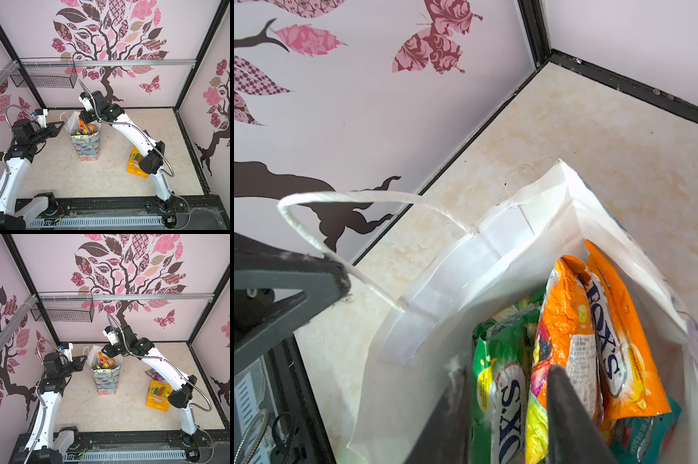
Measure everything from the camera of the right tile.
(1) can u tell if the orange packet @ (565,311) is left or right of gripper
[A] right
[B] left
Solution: A
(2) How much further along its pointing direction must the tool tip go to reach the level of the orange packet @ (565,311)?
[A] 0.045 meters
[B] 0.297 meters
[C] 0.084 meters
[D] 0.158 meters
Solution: C
